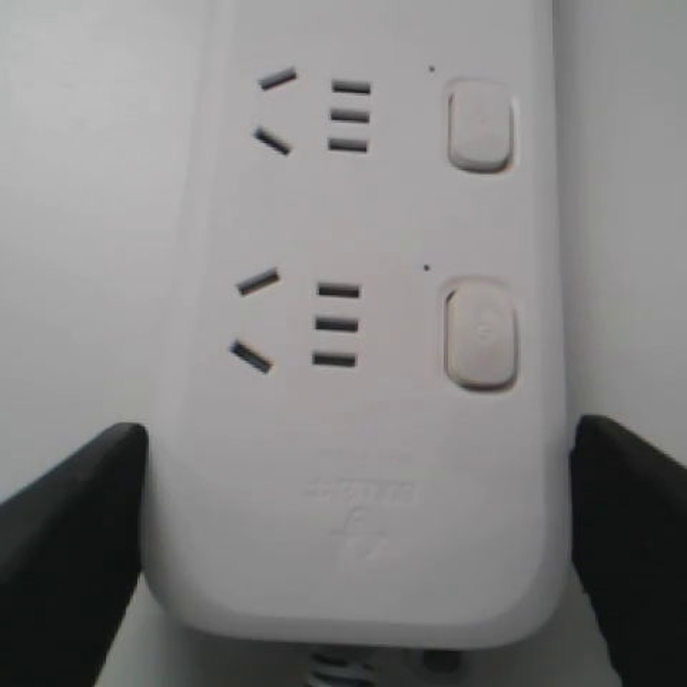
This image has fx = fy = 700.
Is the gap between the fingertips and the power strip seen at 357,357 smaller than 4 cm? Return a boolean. true
